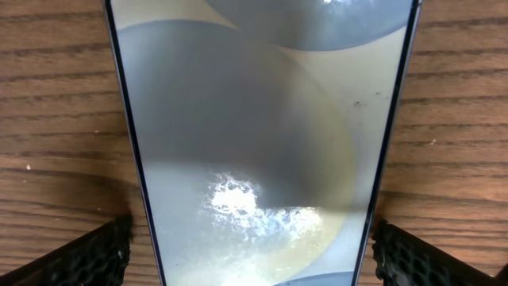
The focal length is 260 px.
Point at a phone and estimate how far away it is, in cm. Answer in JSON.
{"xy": [262, 79], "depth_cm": 7.1}
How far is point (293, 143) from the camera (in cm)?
7.8
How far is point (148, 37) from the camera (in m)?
0.067
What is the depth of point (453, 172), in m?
0.090
